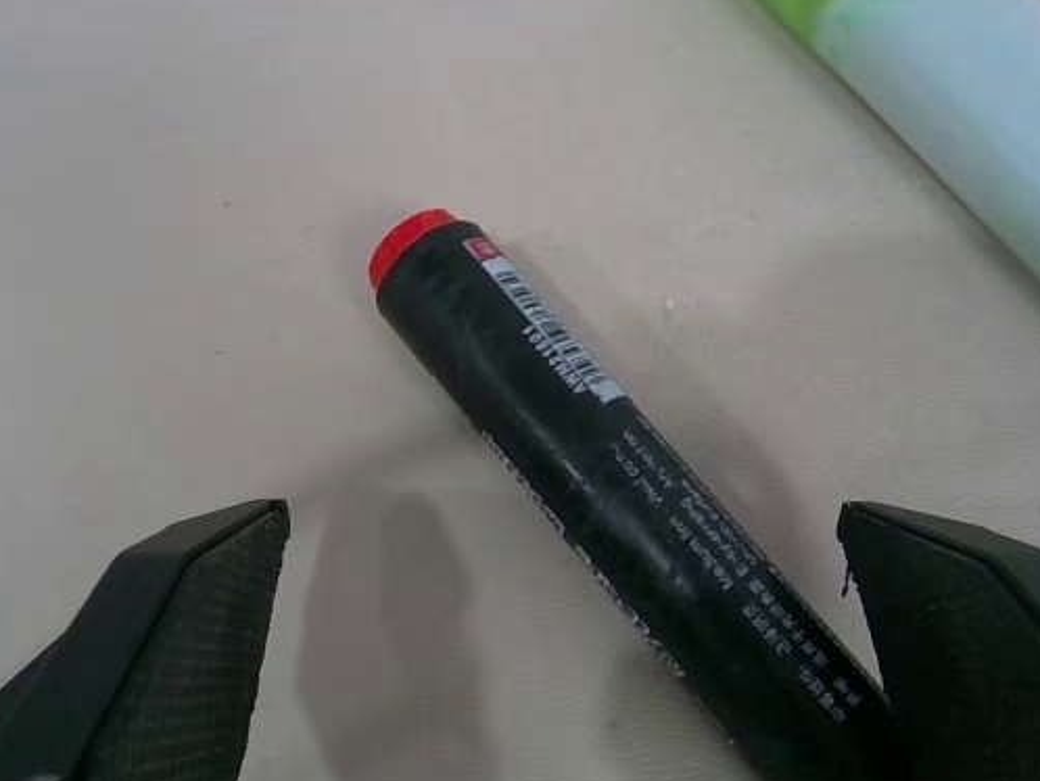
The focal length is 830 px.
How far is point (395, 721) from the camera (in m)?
0.106
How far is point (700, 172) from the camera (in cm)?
13.2
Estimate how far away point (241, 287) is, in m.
0.129
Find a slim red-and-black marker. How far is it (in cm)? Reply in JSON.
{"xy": [671, 554], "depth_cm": 9.7}
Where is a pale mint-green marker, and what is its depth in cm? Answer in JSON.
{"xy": [1001, 95], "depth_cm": 11.7}
